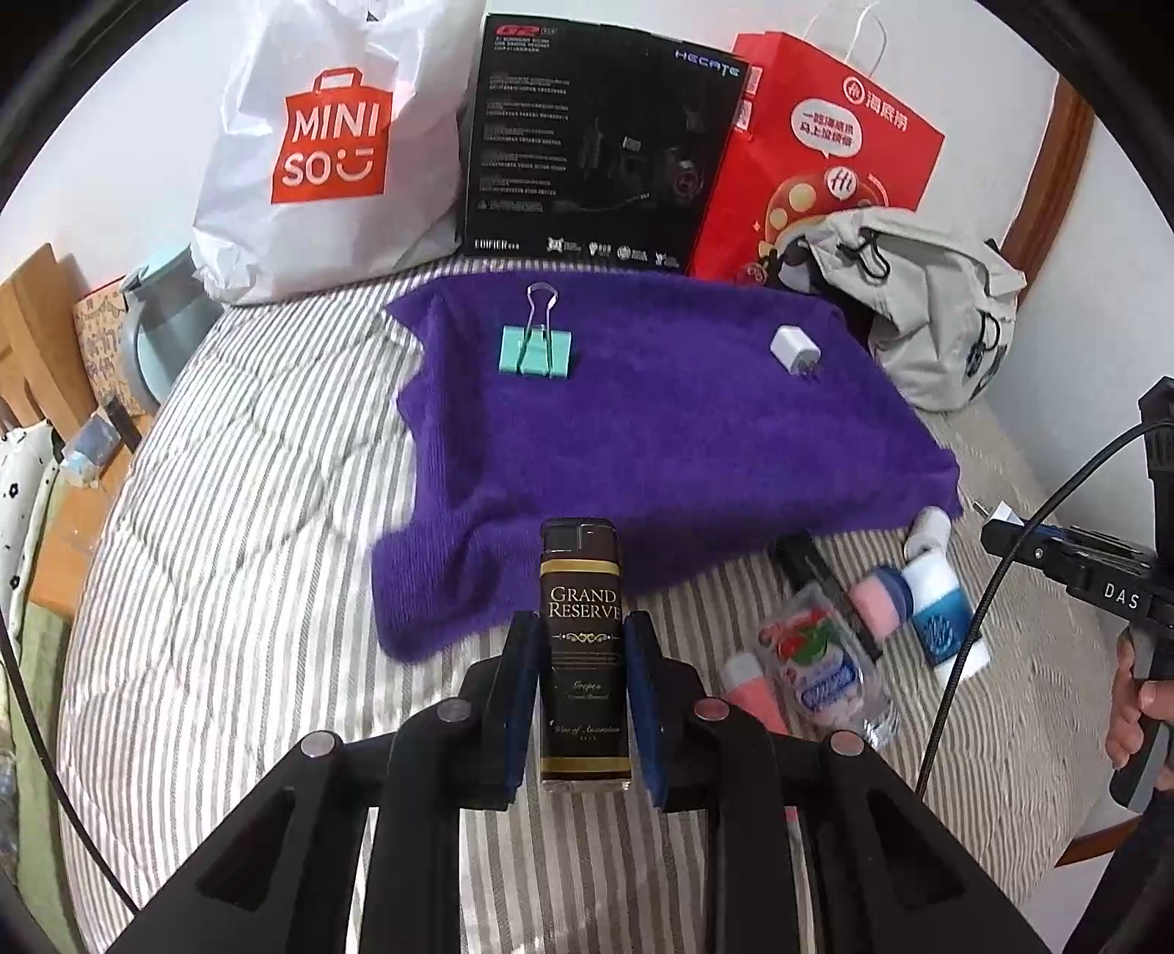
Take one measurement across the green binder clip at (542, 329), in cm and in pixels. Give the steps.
Real size: about 3.7 cm
Edges: (506, 326), (568, 332)
Apparent size = sqrt((568 - 506)^2 + (332 - 326)^2) = 62 px
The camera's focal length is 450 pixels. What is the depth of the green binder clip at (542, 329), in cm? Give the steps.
Distance = focal length * real size / apparent size = 450 * 3.7 / 62 = 26.9 cm
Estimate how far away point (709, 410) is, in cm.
26.9
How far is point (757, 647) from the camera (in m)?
0.189
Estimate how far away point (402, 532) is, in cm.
14.9
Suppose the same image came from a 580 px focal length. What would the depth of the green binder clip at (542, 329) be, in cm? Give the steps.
Distance = focal length * real size / apparent size = 580 * 3.7 / 62 = 34.6 cm
